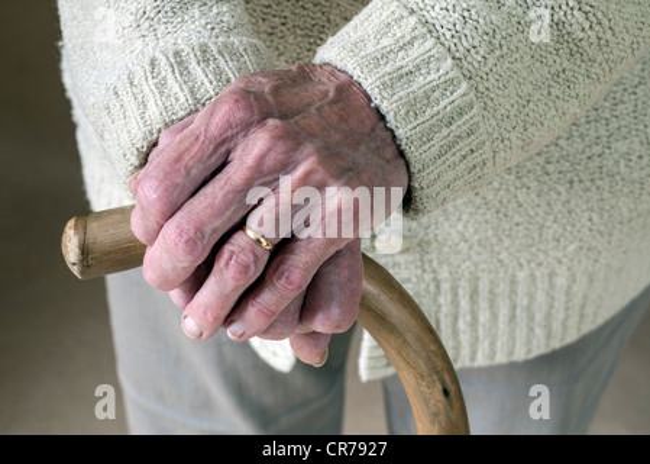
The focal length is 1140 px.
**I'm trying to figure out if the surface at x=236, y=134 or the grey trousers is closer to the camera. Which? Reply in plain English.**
It looks like the surface at x=236, y=134 is nearer.

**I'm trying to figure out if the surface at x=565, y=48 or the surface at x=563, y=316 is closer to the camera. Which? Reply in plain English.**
It looks like the surface at x=565, y=48 is nearer.

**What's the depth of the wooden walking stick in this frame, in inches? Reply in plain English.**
The camera is 23.5 in from the wooden walking stick.

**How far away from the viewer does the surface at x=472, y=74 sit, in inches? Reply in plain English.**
Approximately 22.7 in.

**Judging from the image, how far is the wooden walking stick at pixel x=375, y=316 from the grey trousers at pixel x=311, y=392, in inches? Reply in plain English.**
The distance is about 12.7 in.

